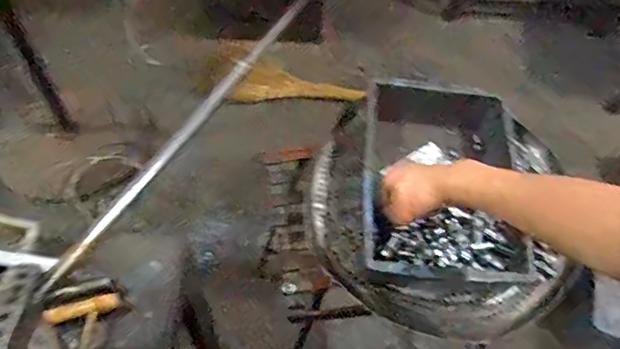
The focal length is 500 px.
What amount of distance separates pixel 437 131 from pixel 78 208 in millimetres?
888

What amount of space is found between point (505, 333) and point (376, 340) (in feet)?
0.54

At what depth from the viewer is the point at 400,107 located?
0.76 m

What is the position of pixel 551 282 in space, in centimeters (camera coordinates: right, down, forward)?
(31.8, 14.2, 65.4)

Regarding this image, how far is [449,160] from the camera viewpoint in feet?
2.51

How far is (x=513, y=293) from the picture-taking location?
66.8 cm

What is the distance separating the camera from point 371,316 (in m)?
0.62

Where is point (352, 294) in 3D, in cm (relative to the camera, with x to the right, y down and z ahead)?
(5.4, 15.2, 63.0)

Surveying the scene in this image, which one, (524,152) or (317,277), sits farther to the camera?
(524,152)

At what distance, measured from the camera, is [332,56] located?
83.7cm

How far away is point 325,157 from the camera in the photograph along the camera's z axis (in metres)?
0.75

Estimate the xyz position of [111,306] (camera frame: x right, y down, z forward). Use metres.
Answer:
(-0.218, 0.145, 0.547)

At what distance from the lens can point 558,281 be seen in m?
0.65

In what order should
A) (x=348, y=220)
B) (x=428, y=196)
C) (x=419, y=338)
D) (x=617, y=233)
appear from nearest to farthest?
1. (x=617, y=233)
2. (x=428, y=196)
3. (x=419, y=338)
4. (x=348, y=220)

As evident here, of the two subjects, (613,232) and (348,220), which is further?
(348,220)

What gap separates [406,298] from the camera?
0.65 meters

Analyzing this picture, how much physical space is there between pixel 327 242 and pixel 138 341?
266 millimetres

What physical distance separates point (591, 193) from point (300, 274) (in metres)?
0.37

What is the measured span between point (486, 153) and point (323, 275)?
317mm

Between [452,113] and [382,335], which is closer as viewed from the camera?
[382,335]

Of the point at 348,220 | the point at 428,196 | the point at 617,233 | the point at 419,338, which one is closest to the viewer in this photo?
the point at 617,233

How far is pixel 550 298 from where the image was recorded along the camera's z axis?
646mm

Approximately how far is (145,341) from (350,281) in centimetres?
25.8
